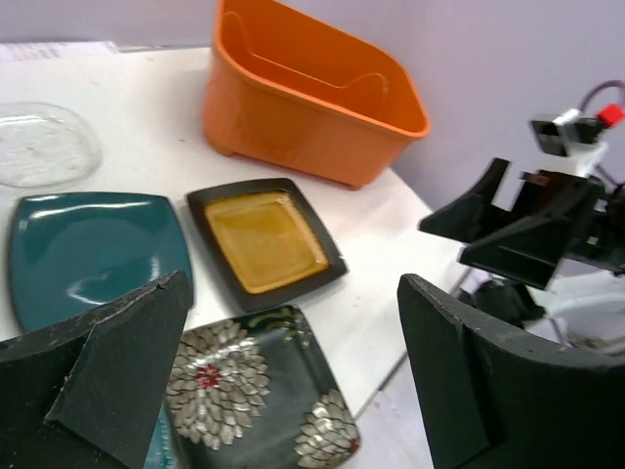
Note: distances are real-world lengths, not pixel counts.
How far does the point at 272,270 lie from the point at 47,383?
0.472 m

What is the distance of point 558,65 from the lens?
63.4 centimetres

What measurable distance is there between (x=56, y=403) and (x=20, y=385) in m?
0.011

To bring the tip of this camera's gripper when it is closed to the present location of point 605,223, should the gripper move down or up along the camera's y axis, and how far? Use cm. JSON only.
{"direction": "up", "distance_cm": 3.1}

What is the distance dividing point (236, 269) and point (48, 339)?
430 mm

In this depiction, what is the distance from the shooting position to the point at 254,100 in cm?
53.1

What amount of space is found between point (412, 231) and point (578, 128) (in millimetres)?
415

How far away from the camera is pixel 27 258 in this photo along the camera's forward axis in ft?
1.306

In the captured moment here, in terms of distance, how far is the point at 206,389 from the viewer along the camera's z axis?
0.414 metres

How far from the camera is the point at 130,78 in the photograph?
2.112 feet

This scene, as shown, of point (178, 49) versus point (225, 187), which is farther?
point (178, 49)

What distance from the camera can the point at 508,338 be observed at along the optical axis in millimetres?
82

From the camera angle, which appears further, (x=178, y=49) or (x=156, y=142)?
(x=178, y=49)

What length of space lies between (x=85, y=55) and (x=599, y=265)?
78.4 centimetres

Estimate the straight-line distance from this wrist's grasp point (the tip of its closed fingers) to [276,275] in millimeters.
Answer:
394

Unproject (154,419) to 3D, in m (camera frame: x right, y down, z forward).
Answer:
(-0.047, 0.057, 0.120)

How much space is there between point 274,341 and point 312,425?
0.106 metres

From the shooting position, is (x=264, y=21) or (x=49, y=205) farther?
(x=264, y=21)

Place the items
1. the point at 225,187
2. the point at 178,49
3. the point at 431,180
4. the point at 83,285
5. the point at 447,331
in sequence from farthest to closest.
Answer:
1. the point at 431,180
2. the point at 178,49
3. the point at 225,187
4. the point at 83,285
5. the point at 447,331

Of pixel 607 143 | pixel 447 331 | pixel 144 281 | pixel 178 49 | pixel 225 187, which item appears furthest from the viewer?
pixel 178 49

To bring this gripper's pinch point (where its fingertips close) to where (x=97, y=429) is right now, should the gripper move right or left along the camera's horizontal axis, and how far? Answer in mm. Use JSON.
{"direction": "left", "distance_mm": 42}

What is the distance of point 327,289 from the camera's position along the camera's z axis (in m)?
0.575

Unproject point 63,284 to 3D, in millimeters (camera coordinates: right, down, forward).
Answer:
(-254, 49, 400)

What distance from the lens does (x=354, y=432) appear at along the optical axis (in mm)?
441

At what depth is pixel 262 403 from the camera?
43.6cm

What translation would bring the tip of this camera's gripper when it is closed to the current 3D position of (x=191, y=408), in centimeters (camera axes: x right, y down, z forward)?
(-11.2, 16.0, 24.4)

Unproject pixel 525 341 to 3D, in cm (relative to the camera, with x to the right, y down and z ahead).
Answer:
(4.6, 2.2, 8.0)
